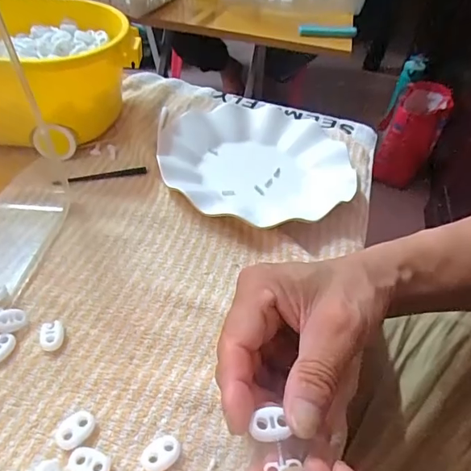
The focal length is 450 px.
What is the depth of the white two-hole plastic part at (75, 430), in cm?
25.6
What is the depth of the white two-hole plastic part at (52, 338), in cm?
29.8
